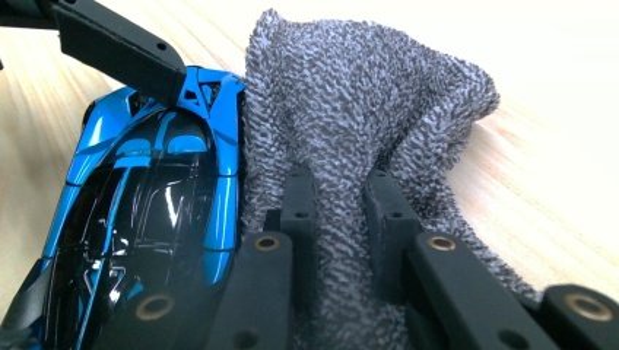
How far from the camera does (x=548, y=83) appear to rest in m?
0.144

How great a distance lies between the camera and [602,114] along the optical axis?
134 millimetres

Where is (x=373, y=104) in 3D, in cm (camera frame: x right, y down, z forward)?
(1.8, -1.9, 8.7)

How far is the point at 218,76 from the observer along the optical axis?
0.136 metres

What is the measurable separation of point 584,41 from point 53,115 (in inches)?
10.44

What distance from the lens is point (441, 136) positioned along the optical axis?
0.086m

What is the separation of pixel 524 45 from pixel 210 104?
153 mm

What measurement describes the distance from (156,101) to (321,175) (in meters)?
0.078

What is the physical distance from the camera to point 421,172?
85 mm

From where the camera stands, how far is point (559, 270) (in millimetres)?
106

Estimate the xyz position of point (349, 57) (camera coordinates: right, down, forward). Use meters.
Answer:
(0.012, -0.033, 0.090)

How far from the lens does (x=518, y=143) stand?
0.130m

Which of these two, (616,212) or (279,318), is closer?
(279,318)

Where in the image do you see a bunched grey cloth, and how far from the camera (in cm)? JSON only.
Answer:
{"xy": [365, 110], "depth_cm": 8.5}

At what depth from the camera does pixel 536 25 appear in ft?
0.533

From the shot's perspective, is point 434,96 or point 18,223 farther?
point 18,223

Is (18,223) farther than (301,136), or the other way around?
(18,223)

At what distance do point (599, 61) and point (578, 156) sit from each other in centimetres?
5.8
